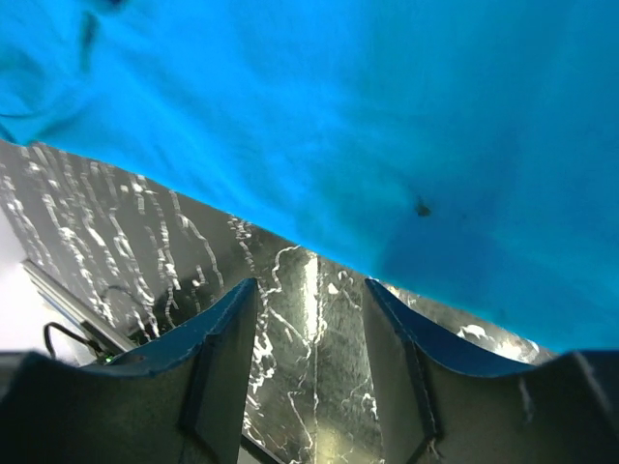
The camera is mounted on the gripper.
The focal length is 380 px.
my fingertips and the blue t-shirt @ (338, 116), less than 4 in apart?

Yep

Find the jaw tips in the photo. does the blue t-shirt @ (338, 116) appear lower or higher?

Higher

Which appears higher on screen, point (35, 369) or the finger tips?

The finger tips

